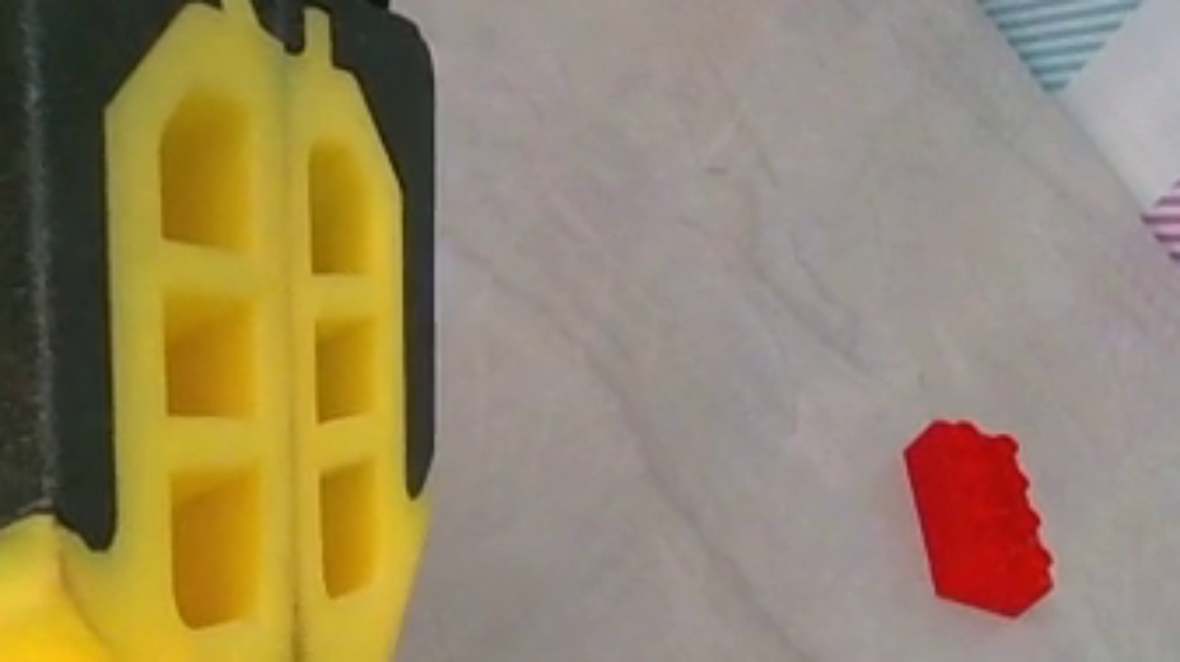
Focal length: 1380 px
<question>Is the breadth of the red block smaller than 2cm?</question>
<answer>No</answer>
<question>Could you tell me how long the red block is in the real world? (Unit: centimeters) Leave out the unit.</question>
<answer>6.8</answer>
